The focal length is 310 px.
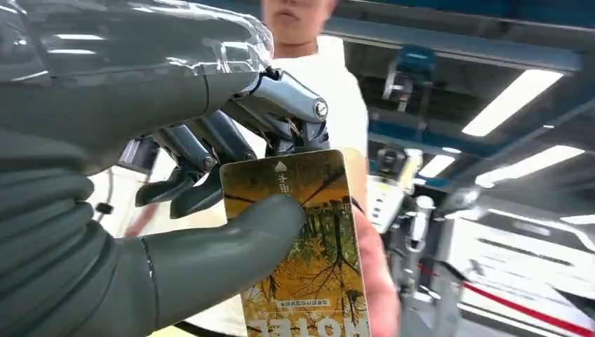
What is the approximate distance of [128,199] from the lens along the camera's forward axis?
0.599m

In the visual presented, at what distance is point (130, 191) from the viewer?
599 mm

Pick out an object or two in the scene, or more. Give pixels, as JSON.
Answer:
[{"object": "yellow-orange hotel card", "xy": [309, 260]}]

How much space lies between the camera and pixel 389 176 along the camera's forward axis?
82.46 inches
